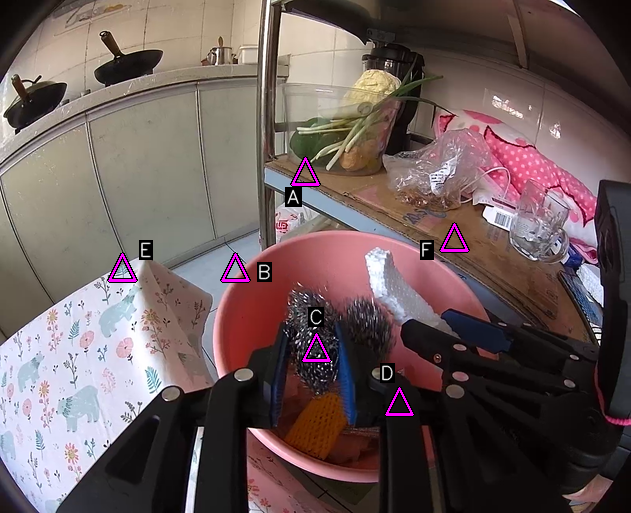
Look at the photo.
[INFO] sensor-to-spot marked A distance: 40 cm
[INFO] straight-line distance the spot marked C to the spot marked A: 36 cm
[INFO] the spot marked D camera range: 6 cm
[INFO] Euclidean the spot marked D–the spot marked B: 97 cm
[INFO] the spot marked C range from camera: 11 cm
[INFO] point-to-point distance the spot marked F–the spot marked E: 40 cm
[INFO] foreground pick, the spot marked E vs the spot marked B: The spot marked E
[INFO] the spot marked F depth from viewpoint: 26 cm
